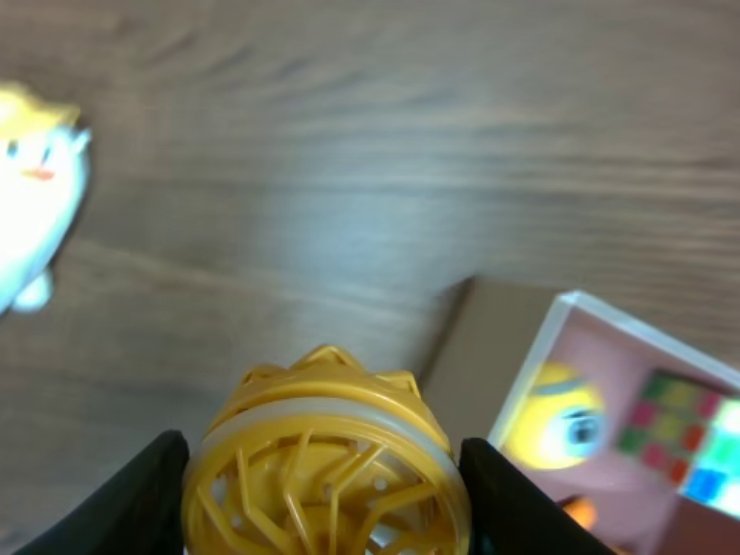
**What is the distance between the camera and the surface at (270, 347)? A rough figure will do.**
28 cm.

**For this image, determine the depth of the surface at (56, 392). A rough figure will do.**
26 cm.

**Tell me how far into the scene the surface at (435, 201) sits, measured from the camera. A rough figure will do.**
29 cm.

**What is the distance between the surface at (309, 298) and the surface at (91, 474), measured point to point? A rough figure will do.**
15 cm.

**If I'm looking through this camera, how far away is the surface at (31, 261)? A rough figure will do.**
22 cm.

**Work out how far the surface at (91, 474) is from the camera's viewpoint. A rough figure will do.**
26 cm.

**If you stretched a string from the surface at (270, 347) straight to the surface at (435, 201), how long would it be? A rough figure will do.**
13 cm.

